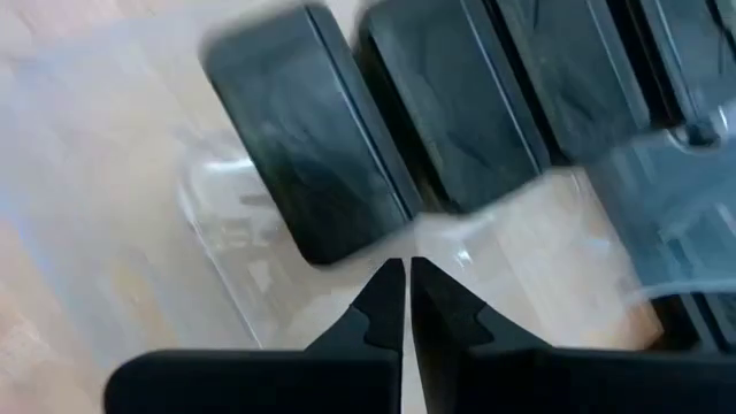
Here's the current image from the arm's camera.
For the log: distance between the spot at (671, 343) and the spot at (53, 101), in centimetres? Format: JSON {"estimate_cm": 31.7}
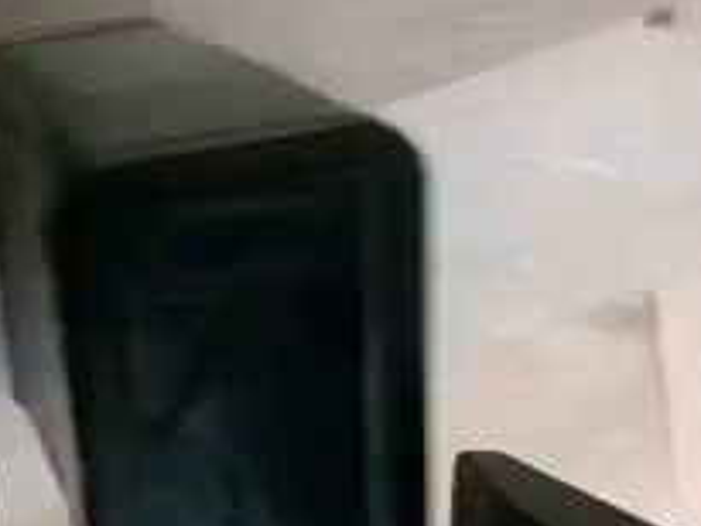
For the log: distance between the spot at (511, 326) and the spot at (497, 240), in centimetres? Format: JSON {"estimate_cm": 1.6}
